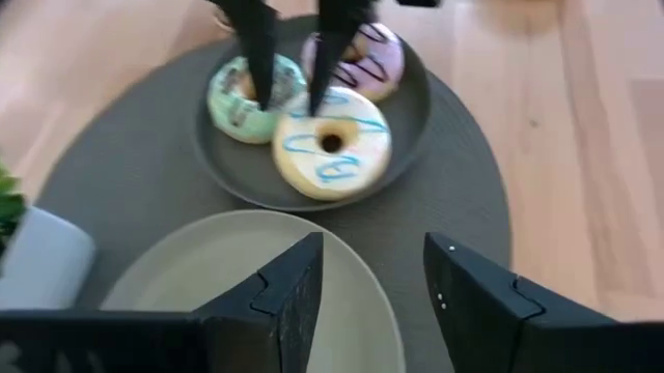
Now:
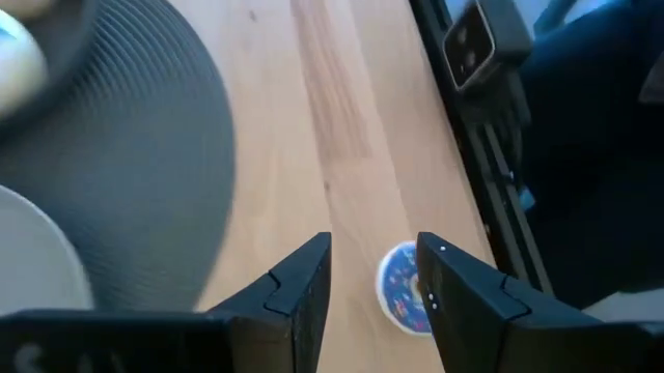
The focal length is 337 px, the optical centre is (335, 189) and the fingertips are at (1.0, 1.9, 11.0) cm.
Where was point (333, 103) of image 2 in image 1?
[612, 227]
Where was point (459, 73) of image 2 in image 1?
out of view
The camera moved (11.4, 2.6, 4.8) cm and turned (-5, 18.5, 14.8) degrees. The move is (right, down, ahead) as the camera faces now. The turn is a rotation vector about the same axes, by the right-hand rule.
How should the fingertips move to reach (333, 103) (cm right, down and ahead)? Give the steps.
Same point in image 1: (612, 227)
Lens distortion: small
Without the rotation = (612, 227) rotated by (5, -18.5, -14.8) degrees = (462, 146)
Shift in x = 462 - 333 = 129 px
Pixels from centre = 462 - 335 = 127 px
Depth = (focal length * move right - pixels from centre * move ahead) / shift = (337 * 11.4 - 127 * 4.8) / 129 = (3841.8 - 609.6) / 129 = 3232.2 / 129 = 25.1 cm
Right of the camera = (x - centre x) * depth / focal length = (333 - 335) * 25.1 / 337 = -0.1 cm
Down from the camera = (y - centre y) * depth / focal length = (103 - 189) * 25.1 / 337 = -6.4 cm
Offset = (right, down, depth) - fingertips = (-0.1, -6.4, 25.1) - (1.0, 1.9, 11.0) = (-1.1, -8.3, 14.1) cm
Is that point where the fingertips would close? no
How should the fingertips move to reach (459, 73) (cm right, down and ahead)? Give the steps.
Same point in image 1: out of view, so can't triangulate
Estimated depth ≈ 23.2 cm
Right of the camera = (x - centre x) * depth / focal length = (459 - 335) * 23.2 / 337 = 8.5 cm
Down from the camera = (y - centre y) * depth / focal length = (73 - 189) * 23.2 / 337 = -8.0 cm
Offset = (right, down, depth) - fingertips = (8.5, -8.0, 23.2) - (1.0, 1.9, 11.0) = (7.5, -9.9, 12.2) cm
Is that point where the fingertips would close? no
